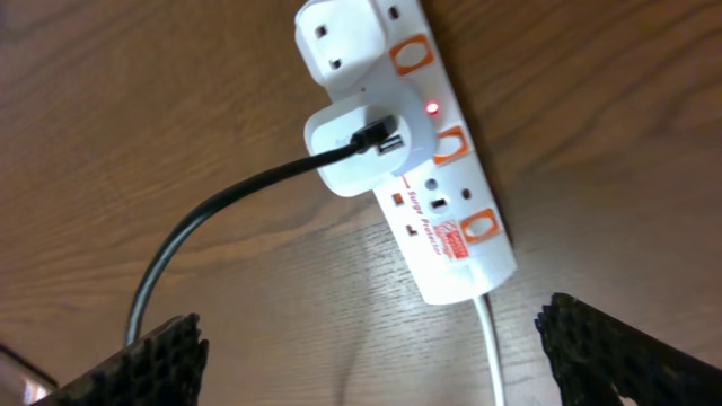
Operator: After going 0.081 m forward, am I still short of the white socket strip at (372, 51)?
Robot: yes
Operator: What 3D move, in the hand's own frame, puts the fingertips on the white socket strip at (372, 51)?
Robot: right by 0.007 m, up by 0.063 m and forward by 0.139 m
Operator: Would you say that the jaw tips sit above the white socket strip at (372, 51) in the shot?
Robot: no
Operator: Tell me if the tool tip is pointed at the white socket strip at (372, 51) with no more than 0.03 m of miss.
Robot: no
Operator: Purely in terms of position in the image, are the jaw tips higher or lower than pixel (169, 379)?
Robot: higher
